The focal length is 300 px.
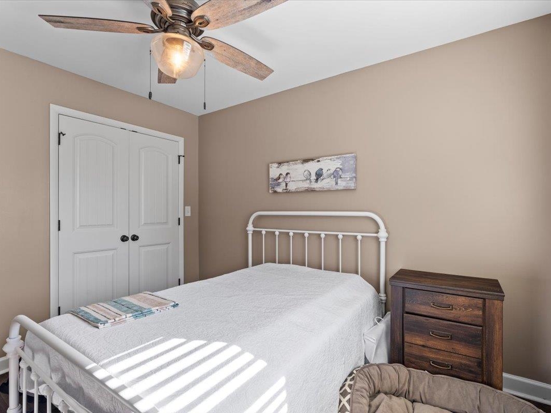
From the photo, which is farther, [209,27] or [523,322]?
[523,322]

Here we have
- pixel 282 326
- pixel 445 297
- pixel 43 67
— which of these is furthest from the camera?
pixel 43 67

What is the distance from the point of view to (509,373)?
6.27 ft

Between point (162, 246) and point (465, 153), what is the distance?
2.93 meters

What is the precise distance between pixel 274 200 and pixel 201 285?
3.98ft

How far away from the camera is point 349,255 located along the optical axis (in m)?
2.50

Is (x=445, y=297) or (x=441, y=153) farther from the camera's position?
(x=441, y=153)

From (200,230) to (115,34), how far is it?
7.11ft

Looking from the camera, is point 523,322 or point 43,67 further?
point 43,67

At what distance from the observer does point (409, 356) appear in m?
1.71

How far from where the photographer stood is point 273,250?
297 centimetres

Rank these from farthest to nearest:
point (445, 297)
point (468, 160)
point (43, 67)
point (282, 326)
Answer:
point (43, 67), point (468, 160), point (445, 297), point (282, 326)

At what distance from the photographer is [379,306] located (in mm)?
2201

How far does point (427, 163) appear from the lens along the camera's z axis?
2159mm

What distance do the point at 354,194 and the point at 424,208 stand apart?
54 cm

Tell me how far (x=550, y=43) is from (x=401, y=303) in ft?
5.88

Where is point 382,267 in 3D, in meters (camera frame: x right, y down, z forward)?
(0.81, 0.46, 2.26)

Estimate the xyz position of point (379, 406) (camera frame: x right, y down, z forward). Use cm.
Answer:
(50, 95, 143)

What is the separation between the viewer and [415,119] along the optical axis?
2.21 m

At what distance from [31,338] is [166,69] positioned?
139 cm

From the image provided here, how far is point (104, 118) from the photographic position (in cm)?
277

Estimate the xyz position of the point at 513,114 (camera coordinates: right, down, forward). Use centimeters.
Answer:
(149, -58, 188)

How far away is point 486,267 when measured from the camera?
196 centimetres
